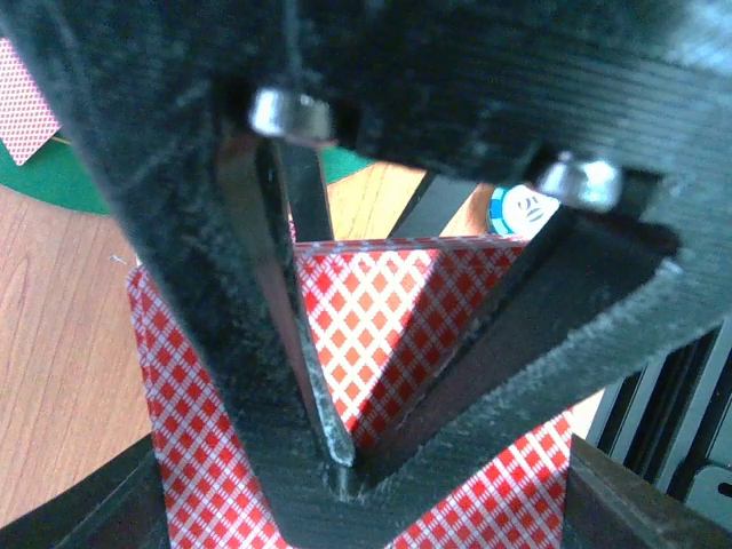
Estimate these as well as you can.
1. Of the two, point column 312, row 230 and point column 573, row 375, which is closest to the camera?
point column 573, row 375
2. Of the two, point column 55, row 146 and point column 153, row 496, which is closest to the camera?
point column 153, row 496
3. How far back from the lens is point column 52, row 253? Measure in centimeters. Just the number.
25.3
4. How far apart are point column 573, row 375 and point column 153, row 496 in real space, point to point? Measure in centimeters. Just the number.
6.0
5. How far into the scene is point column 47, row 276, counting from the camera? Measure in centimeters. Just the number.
25.3
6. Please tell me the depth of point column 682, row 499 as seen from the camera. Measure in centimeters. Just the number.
22.9
